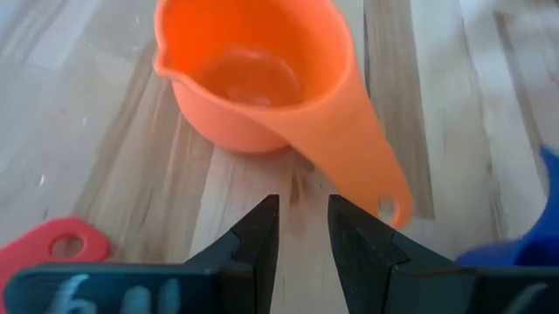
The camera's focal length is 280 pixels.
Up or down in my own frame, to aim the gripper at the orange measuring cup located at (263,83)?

up

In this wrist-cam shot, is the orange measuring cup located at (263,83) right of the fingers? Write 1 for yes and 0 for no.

0

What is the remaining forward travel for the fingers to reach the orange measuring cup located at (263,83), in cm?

8.2 centimetres

